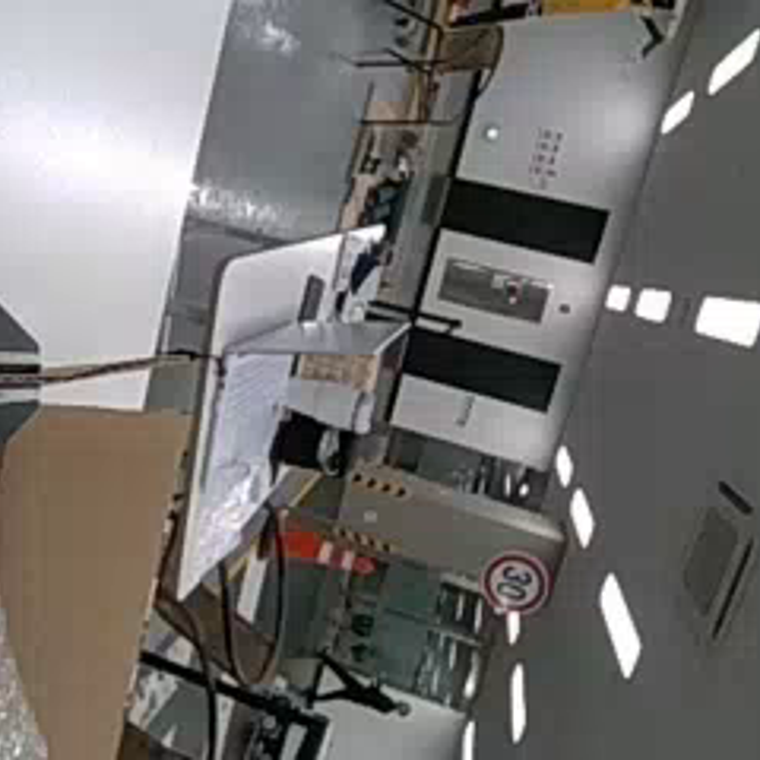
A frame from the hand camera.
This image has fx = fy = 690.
The physical width of the round red-rimmed sign at <517, 577> comes out to 45 centimeters.
